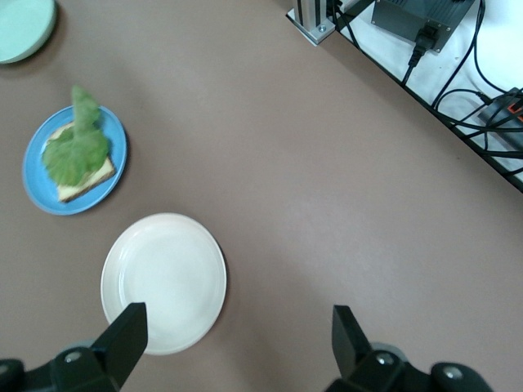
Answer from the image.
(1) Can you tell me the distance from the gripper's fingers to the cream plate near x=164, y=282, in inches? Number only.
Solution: 13.9
